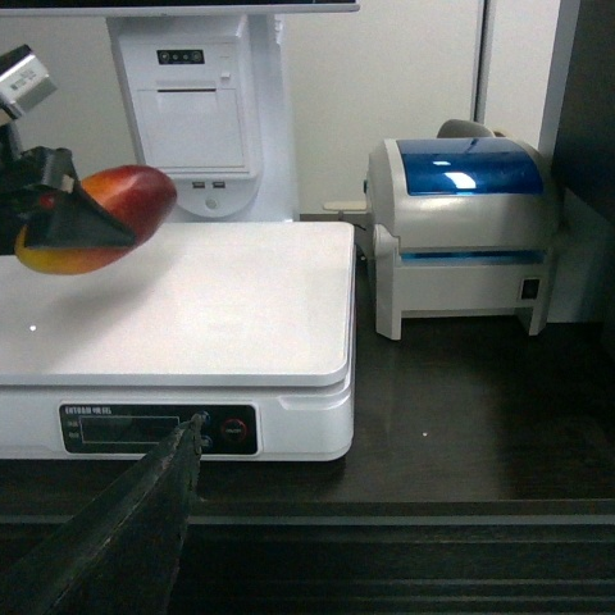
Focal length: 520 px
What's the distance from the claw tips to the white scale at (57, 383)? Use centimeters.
31.1 centimeters
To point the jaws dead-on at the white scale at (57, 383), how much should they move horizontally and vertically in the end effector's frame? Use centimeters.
left: 20.8 centimeters; down: 13.5 centimeters
